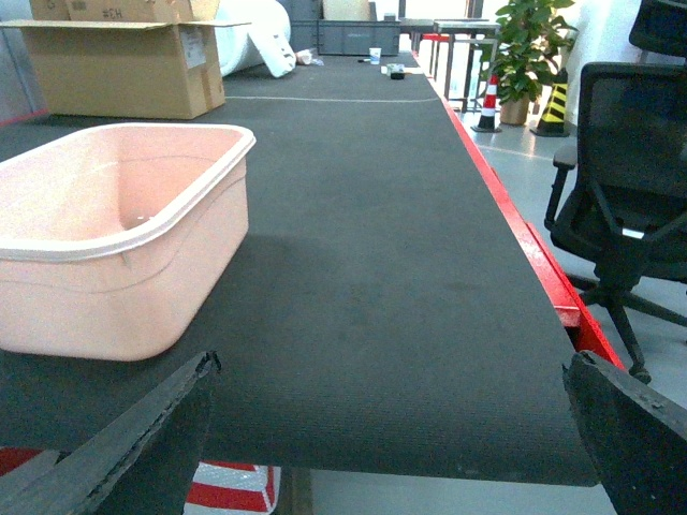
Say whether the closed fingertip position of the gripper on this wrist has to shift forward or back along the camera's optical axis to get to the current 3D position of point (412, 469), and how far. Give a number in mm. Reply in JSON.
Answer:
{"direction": "forward", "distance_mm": 255}

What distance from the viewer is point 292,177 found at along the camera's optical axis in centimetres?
84.0

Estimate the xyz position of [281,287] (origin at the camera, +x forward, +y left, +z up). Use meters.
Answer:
(0.514, 0.082, -0.024)

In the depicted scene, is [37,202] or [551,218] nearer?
[37,202]

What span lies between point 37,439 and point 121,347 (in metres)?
0.102

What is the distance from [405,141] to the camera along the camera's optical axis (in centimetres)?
107.3

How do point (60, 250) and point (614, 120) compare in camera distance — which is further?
point (614, 120)

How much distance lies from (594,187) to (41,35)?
1.662m

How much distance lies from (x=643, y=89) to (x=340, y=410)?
51.94 inches

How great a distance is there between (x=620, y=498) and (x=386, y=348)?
341 mm

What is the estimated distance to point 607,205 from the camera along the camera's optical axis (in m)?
1.315

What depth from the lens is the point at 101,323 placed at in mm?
356

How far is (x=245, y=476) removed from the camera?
90.4 centimetres

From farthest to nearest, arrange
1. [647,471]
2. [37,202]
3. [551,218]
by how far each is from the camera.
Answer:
[551,218] → [37,202] → [647,471]

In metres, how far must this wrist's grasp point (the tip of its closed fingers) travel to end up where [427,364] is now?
0.321

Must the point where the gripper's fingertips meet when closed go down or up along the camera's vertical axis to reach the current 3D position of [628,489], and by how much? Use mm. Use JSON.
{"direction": "down", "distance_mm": 21}

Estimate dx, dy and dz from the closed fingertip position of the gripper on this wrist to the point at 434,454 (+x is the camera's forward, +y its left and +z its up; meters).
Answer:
(0.251, -0.060, -0.131)

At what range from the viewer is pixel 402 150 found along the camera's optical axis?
3.284 feet

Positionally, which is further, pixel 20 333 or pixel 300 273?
pixel 300 273

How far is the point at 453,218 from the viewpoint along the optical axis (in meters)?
0.685

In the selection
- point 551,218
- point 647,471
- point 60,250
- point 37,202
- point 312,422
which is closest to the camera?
point 647,471

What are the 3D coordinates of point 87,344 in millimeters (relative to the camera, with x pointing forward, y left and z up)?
(375, 231, -69)

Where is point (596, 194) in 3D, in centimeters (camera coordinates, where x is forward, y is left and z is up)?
(133.3, -76.7, 22.6)

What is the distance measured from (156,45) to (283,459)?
1.187 m

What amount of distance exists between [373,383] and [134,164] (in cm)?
45.1

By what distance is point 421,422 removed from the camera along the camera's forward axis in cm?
36.3

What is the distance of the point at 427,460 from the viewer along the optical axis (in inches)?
13.89
